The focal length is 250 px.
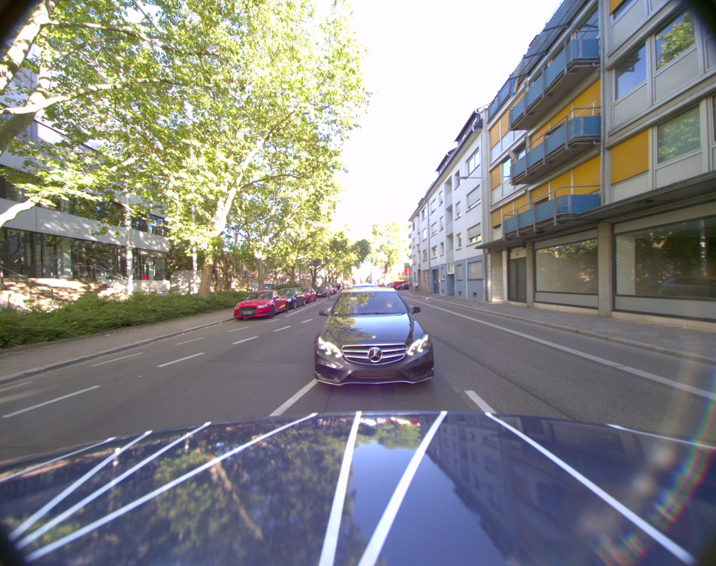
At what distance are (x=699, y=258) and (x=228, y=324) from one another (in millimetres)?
23594

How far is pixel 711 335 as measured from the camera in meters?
6.36

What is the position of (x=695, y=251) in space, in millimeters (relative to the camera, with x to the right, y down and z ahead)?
(16869, -1747, 12626)

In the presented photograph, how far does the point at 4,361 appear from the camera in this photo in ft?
19.7

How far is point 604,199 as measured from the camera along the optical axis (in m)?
8.84

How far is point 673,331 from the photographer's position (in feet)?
23.3

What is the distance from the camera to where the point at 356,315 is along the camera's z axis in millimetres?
5654

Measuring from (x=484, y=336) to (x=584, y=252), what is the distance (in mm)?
9590

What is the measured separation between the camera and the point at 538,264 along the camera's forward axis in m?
12.8

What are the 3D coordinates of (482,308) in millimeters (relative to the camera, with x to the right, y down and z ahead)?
(7288, 1333, 14925)

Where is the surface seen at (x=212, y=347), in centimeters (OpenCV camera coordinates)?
(-427, 179, 729)

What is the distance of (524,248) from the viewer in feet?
43.8

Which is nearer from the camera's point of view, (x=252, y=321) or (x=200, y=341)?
(x=200, y=341)

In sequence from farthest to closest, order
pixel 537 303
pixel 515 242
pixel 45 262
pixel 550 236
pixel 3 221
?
1. pixel 45 262
2. pixel 515 242
3. pixel 537 303
4. pixel 550 236
5. pixel 3 221

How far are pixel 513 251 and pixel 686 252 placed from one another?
7.78 meters

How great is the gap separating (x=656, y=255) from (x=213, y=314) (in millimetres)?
23635

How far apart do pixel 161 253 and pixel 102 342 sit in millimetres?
23719

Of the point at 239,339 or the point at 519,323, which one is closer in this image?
the point at 239,339

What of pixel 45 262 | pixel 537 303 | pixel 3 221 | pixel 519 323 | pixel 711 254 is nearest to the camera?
pixel 3 221

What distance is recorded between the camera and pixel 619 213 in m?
7.69

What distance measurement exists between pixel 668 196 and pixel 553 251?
644cm

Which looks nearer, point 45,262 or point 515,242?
point 515,242

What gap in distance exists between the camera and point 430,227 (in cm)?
3213
